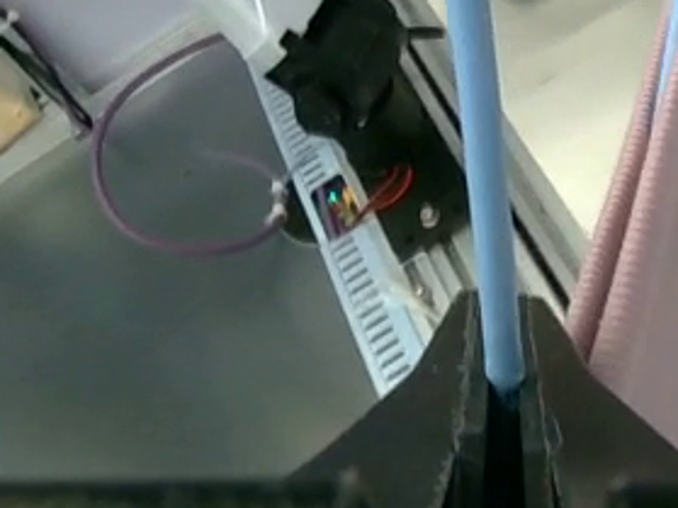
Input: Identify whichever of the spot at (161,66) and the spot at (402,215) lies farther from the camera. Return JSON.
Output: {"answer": "spot at (161,66)"}
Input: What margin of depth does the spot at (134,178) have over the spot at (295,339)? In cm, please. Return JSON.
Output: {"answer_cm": 18.0}
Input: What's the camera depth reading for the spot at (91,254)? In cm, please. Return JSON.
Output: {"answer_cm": 84.3}
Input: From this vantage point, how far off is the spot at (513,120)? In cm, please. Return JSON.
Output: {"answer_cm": 68.5}
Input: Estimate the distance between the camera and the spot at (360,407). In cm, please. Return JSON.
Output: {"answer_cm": 63.2}
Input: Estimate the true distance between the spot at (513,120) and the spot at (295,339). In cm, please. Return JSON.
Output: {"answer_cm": 22.1}
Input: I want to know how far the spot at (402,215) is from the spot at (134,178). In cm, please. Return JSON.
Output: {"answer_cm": 28.8}
